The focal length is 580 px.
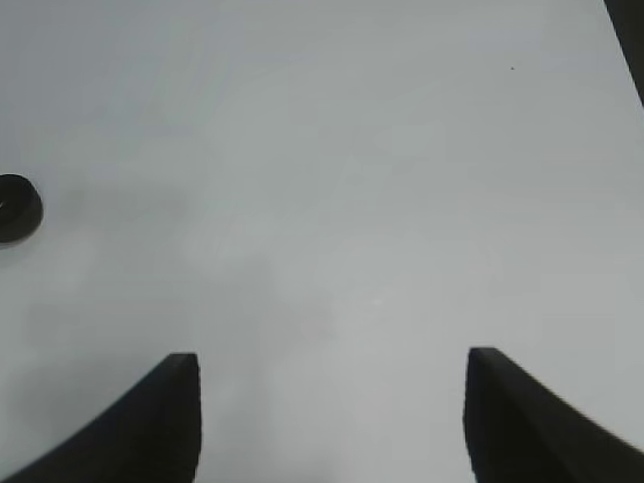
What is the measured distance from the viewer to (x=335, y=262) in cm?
39.2

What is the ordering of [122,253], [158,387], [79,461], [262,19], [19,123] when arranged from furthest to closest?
1. [262,19]
2. [19,123]
3. [122,253]
4. [158,387]
5. [79,461]

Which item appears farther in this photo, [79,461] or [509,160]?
[509,160]

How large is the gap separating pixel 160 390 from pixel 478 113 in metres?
0.418

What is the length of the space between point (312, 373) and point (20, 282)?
0.203 meters

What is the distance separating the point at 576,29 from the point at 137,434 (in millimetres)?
548

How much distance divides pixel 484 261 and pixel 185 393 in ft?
1.037

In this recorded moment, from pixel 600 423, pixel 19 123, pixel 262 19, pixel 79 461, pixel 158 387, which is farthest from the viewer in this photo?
pixel 262 19

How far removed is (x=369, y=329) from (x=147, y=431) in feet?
0.931

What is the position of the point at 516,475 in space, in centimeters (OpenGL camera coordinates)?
(3.1, -3.7, -9.4)

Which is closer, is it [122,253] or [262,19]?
[122,253]

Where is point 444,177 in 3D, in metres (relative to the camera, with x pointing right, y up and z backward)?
(0.091, 0.048, -0.432)

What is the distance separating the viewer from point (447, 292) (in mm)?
380

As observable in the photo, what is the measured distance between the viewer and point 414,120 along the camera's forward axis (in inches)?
18.21

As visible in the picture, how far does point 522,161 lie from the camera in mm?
439

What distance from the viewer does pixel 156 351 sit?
1.178 ft

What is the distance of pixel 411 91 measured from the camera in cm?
48.0

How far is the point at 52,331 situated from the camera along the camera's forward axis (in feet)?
1.201

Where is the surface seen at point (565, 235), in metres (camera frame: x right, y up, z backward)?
(0.168, 0.004, -0.404)

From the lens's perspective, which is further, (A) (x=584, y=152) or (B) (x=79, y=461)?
(A) (x=584, y=152)

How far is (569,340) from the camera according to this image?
36.2 centimetres

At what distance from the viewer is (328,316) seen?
37.1 centimetres

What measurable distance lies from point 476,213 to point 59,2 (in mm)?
429
